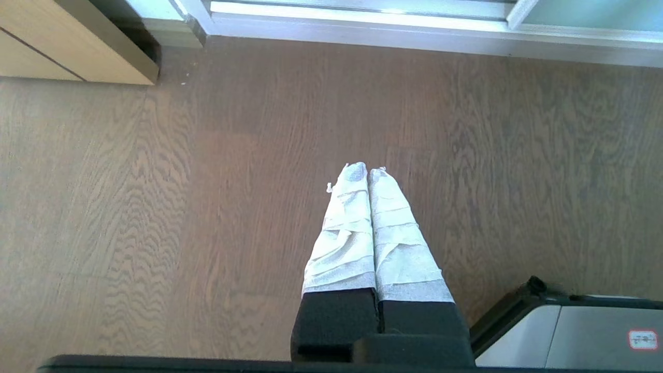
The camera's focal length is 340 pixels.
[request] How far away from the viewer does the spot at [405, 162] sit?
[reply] 0.706 m
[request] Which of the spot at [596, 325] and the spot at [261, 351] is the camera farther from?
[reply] the spot at [261, 351]
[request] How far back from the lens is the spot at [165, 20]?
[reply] 0.685 m
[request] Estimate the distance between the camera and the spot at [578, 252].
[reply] 0.667 m
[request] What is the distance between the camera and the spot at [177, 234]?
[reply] 0.694 m
